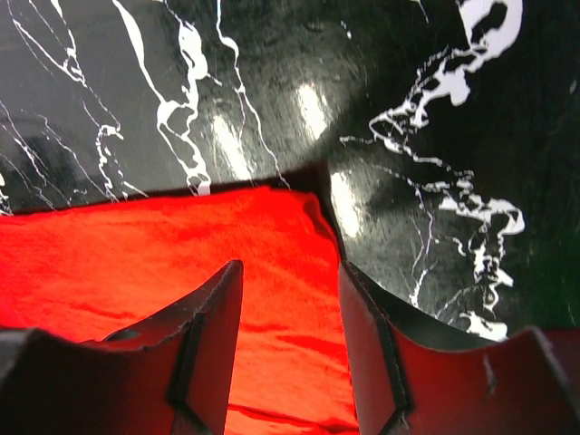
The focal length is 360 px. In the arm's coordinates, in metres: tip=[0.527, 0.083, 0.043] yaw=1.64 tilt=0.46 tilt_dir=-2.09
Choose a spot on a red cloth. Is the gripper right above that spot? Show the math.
Red cloth: pixel (87, 271)
Going straight down, the gripper lands at: (311, 230)
Gap right in the picture ≈ -0.195 m
Gap up in the picture ≈ -0.099 m
Picture right, in the arm's axes = (cos(yaw), sin(yaw)) = (cos(1.64), sin(1.64)) = (-0.069, 0.998)
Picture up, in the arm's axes = (-sin(yaw), cos(yaw)) = (-0.998, -0.069)
Move = gap right × picture right + gap up × picture up = -0.195 × (-0.069, 0.998) + (-0.099) × (-0.998, -0.069) = (0.112, -0.188) m
Target = tip + move = (0.527, 0.083) + (0.112, -0.188) = (0.639, -0.105) m
Distance to move = √(0.112² + (-0.188)²) = 0.219 m
Lined up (within 0.02 m)? 0.219 ≥ 0.02, so no
